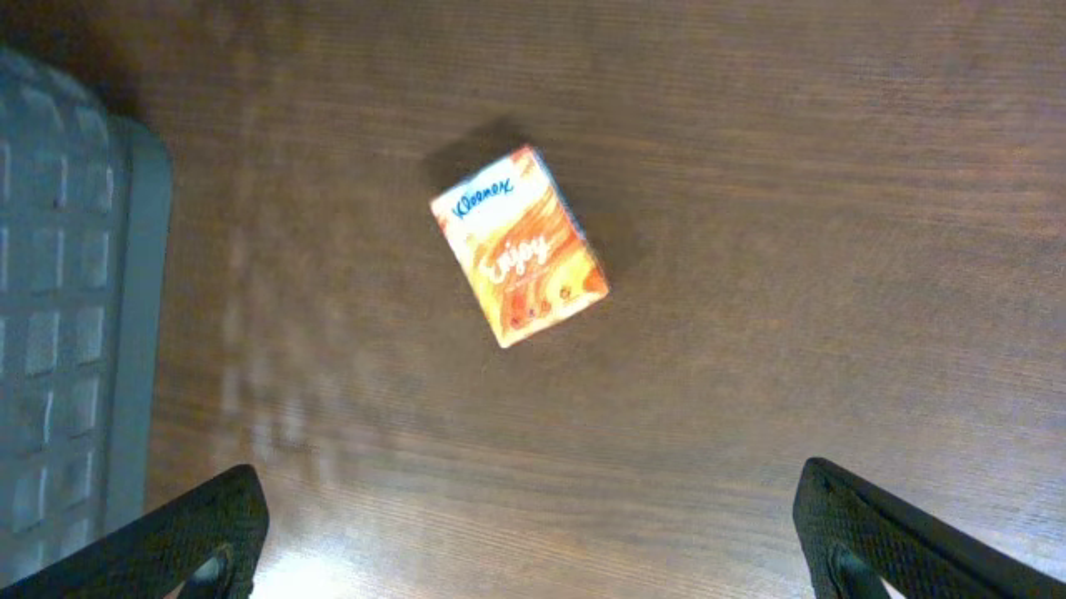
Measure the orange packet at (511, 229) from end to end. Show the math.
Real size ≈ 7.4 cm
Edges: (481, 170), (558, 321)
Size in the image = sqrt((558 - 481)^2 + (321 - 170)^2) = 169 px
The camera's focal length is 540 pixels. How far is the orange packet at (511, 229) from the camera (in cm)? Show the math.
Distance = focal length * real size / size in the image = 540 * 7.4 / 169 = 23.6 cm
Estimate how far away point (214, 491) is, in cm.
8.1
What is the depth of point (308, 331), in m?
0.291
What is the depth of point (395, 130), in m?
0.274
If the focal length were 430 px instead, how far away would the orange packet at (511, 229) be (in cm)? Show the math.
Distance = focal length * real size / size in the image = 430 * 7.4 / 169 = 18.8 cm
